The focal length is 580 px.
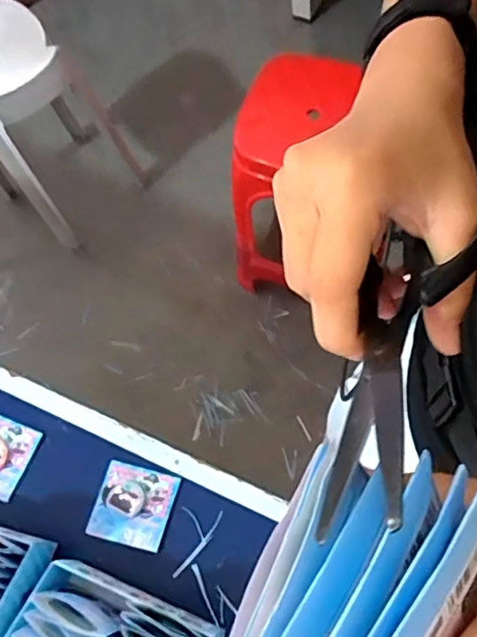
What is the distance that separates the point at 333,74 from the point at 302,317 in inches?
21.53

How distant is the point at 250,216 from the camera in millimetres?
1158

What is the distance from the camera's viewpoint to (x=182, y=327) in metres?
1.41

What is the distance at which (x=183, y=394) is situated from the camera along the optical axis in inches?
53.13

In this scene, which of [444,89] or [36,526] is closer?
[444,89]

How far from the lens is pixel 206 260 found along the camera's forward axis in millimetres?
1449

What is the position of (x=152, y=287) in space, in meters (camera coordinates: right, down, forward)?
(-0.199, -0.068, 1.458)

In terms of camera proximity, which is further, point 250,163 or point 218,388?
point 218,388

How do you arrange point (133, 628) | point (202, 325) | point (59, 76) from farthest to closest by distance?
point (202, 325), point (59, 76), point (133, 628)

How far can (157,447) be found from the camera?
54.7 cm

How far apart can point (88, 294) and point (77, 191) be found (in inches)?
10.05

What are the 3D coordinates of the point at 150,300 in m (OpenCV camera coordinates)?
(-0.202, -0.038, 1.449)

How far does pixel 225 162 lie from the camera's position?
167.4cm

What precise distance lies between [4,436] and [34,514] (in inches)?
3.18

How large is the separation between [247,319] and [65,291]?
46.1 centimetres

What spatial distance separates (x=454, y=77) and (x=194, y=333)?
1.19 meters

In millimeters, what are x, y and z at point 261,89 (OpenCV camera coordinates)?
(48, -400, 1053)

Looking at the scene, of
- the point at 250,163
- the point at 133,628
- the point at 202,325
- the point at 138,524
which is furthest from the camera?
the point at 202,325

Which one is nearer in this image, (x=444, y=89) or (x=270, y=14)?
(x=444, y=89)

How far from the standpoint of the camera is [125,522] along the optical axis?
20.46 inches

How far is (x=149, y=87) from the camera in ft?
5.46

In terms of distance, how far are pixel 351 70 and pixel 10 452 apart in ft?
2.68

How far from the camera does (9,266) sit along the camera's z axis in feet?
5.10
